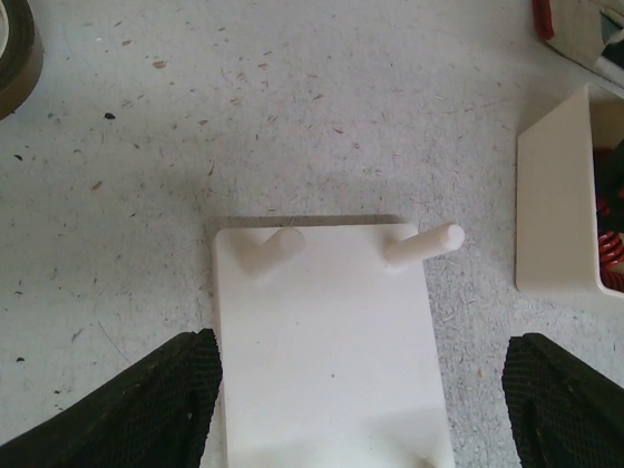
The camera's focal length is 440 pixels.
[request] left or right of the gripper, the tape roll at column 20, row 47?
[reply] left
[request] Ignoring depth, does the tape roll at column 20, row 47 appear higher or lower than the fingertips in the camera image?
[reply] higher
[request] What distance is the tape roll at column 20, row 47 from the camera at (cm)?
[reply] 19.8
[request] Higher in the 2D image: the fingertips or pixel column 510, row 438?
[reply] the fingertips
